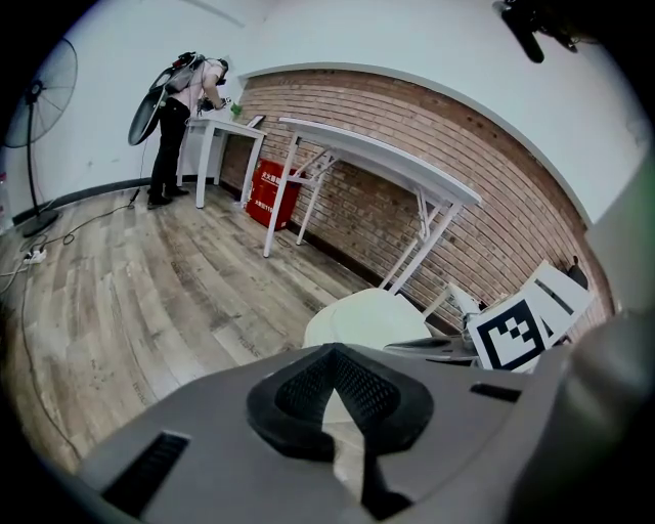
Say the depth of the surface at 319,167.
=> 42 inches.
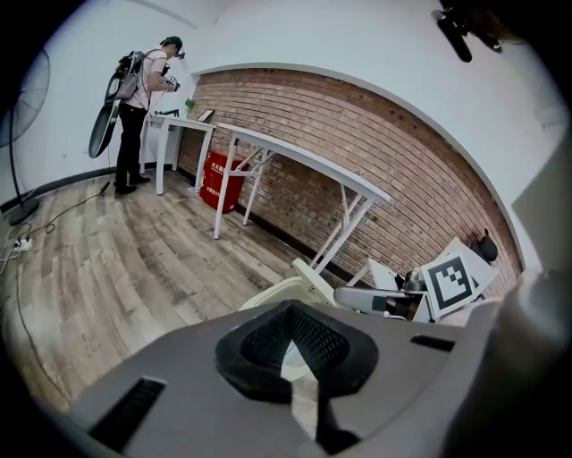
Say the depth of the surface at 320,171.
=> 20 inches.
